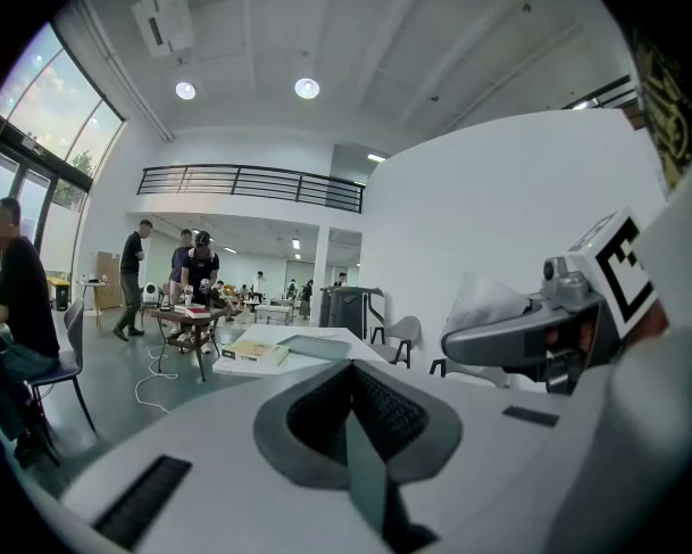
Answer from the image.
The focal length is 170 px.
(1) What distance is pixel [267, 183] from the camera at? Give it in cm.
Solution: 348.9 cm
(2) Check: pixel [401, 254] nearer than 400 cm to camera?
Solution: yes
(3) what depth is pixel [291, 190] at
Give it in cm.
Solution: 363.2 cm
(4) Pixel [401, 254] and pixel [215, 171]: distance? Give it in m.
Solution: 4.657 m
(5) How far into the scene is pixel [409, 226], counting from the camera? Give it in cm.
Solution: 210.6 cm
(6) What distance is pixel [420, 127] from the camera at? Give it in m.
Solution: 3.637 m
